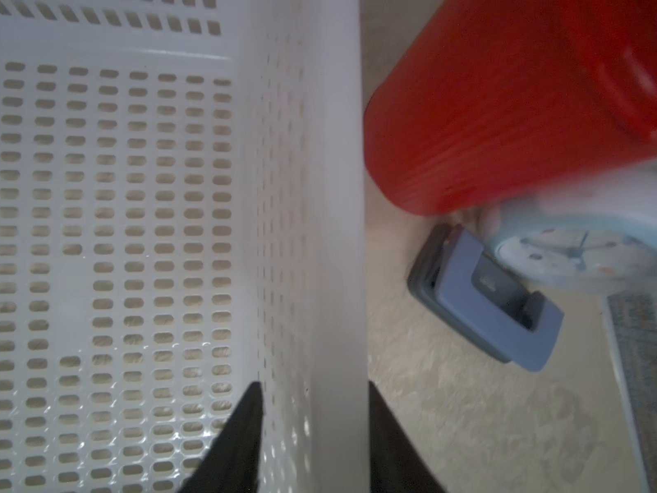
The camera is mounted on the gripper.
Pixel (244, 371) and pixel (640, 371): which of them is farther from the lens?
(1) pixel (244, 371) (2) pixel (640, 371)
2
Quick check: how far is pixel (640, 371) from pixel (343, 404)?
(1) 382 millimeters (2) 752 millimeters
1
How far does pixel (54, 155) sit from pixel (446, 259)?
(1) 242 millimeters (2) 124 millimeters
1
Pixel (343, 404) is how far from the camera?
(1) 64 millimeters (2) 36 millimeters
1
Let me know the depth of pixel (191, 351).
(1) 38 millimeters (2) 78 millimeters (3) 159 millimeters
3
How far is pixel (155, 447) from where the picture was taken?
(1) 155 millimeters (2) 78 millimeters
1
